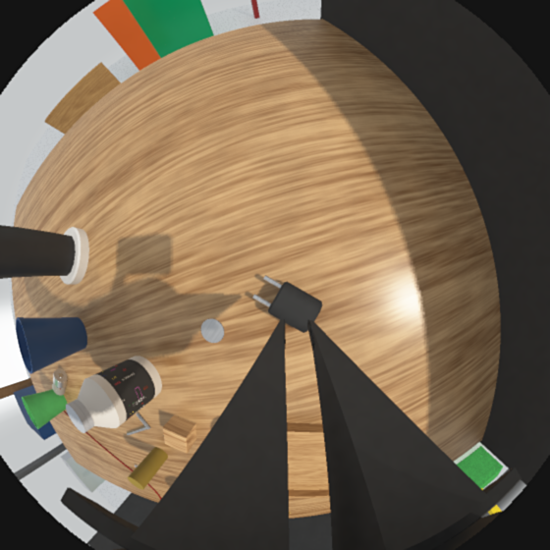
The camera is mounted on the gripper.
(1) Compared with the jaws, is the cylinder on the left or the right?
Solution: left
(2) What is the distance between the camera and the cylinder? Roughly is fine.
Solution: 16 cm
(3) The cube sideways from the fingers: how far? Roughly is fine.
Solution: 12 cm to the left
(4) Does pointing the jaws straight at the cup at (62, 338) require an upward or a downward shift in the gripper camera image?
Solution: down
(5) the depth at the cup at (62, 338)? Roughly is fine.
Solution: 16 cm
